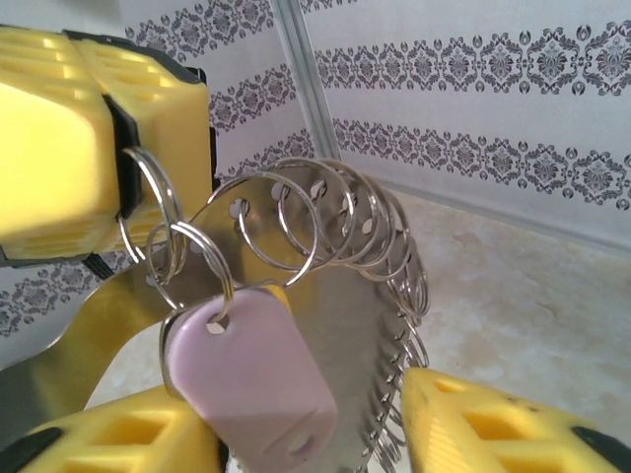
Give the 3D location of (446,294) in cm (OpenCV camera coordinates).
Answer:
(15.8, 6.5, 47.0)

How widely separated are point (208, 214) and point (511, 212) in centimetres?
58.0

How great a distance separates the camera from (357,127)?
754 mm

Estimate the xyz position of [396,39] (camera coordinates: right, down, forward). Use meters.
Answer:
(0.121, -0.299, 0.573)

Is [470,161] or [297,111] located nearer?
[470,161]

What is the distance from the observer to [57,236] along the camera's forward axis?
2.92 inches

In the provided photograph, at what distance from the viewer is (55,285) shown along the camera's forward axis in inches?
24.70

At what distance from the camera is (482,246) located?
20.40 inches

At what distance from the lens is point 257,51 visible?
2.312ft

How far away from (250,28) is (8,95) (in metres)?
0.72

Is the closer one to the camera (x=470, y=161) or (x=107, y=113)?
(x=107, y=113)

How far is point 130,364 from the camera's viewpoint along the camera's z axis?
1.738 ft

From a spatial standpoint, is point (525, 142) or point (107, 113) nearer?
point (107, 113)

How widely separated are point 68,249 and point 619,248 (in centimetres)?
56.2

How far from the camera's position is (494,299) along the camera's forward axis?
0.44 meters

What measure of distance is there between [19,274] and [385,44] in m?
0.67

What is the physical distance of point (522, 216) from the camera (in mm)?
557
